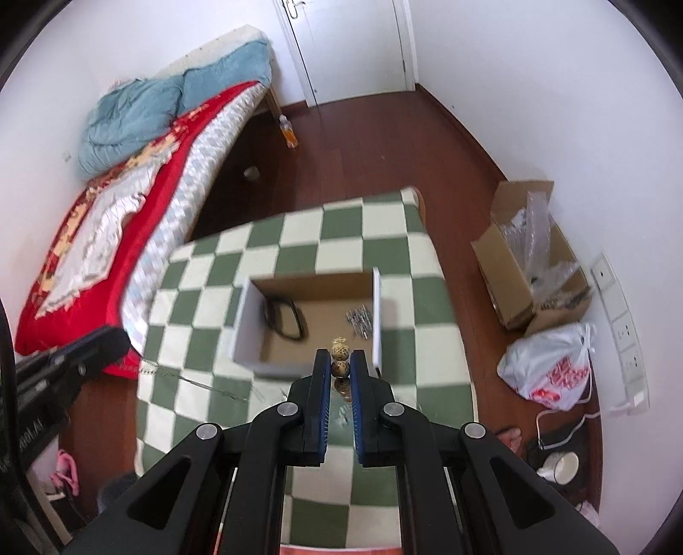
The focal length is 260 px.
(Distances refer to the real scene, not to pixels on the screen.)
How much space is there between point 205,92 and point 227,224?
1.108 metres

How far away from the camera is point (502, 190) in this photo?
23.62 inches

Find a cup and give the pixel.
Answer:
(559, 467)

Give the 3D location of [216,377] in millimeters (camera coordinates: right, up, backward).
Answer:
(-189, -134, -358)

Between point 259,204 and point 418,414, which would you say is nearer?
point 418,414

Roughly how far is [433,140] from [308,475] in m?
1.563

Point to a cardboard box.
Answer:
(520, 264)

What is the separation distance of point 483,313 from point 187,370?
80.5 centimetres

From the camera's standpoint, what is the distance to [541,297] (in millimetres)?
601

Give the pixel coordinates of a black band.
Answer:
(284, 317)

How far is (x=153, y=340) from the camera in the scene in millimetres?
420

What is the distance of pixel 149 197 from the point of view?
648mm

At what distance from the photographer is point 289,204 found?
118.2 centimetres

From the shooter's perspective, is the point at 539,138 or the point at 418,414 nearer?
the point at 418,414

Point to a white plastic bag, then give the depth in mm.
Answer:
(550, 366), 477 mm

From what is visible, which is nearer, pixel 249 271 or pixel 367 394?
pixel 367 394

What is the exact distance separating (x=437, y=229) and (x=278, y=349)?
0.807m

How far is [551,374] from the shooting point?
468 mm

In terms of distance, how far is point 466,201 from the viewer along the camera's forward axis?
3.234ft

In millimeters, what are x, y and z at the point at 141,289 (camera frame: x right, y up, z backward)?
(-463, 2, -487)

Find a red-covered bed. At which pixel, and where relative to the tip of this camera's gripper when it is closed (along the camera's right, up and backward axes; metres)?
(128, 200), offset (-0.714, 0.338, -0.509)

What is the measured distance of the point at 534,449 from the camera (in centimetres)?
48.5

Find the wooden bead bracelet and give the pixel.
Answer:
(340,360)
